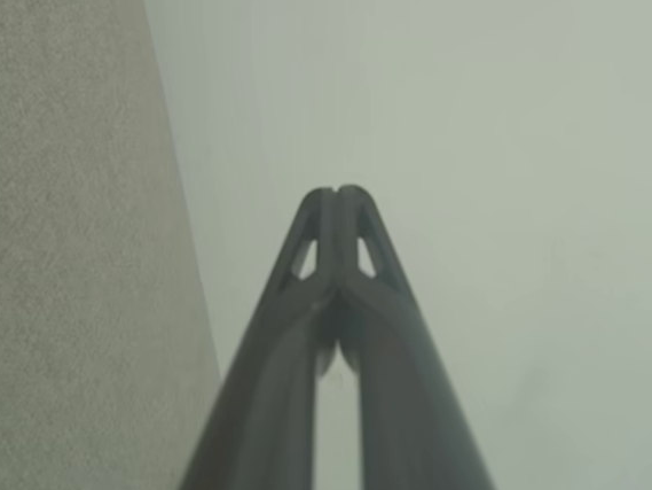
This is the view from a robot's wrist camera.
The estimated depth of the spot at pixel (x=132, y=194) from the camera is 34.3 cm.
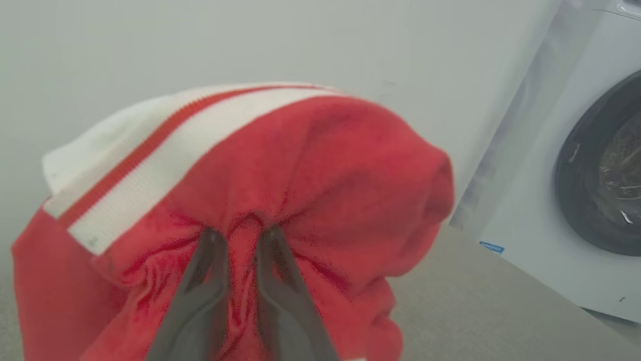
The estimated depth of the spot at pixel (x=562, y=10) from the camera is 101.2 cm.
